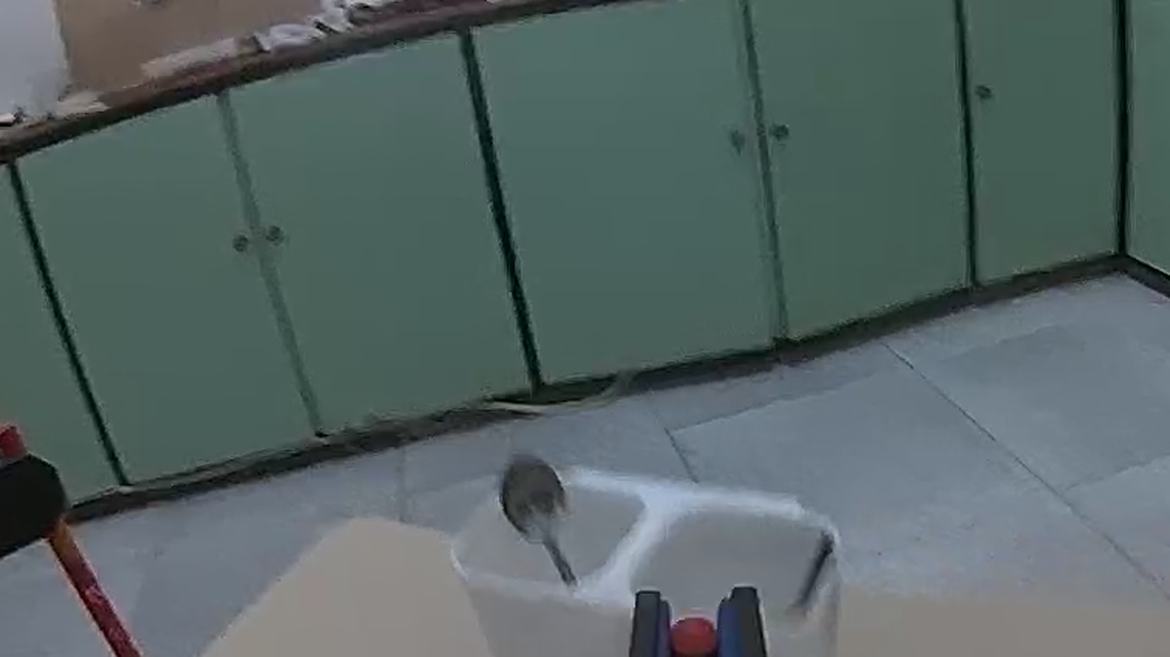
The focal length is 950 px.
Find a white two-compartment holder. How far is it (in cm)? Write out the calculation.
Position in the image: (659, 558)
Opposite edges: (472, 600), (836, 562)
Apparent size = sqrt((836 - 472)^2 + (600 - 562)^2) = 366 px
True size: about 14.4 cm
Depth = focal length * true size / apparent size = 950 * 14.4 / 366 = 37.4 cm
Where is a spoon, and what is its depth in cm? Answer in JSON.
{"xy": [538, 504], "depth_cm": 41.0}
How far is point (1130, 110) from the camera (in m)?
1.92
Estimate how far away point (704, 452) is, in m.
1.64
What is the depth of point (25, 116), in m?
1.71
